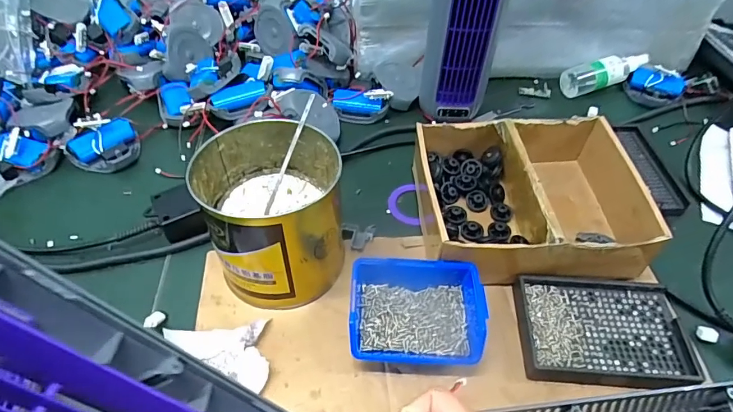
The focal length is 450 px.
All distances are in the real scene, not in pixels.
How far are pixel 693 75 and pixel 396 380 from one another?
0.654m

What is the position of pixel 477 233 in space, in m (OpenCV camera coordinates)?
(0.114, 0.029, 0.460)

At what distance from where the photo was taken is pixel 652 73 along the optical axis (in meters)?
0.642

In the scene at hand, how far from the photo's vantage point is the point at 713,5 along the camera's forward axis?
618 mm

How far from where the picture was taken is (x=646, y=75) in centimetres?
64.4

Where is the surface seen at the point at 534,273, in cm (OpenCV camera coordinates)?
(15.5, 6.2, 41.5)

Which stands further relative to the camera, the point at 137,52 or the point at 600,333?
the point at 137,52

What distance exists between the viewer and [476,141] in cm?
50.9

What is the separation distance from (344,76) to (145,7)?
31.7 centimetres

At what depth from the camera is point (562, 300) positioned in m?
0.410

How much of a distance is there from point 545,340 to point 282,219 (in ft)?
0.805

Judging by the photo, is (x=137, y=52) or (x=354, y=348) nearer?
(x=354, y=348)

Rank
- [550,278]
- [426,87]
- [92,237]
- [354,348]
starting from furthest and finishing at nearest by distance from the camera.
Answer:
[426,87] > [92,237] > [550,278] > [354,348]

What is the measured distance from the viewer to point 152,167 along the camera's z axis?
526 mm

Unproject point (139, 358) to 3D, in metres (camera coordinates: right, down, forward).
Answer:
(-0.078, 0.053, 0.155)

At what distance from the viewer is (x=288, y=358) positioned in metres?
0.380

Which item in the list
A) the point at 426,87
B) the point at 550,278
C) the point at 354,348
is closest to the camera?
the point at 354,348

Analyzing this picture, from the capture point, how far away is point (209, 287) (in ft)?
1.396

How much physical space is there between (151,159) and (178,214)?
13.4 cm

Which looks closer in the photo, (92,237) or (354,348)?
(354,348)

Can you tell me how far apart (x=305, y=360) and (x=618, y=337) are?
271 mm

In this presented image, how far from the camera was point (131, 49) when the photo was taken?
621mm

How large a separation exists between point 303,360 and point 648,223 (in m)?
0.335
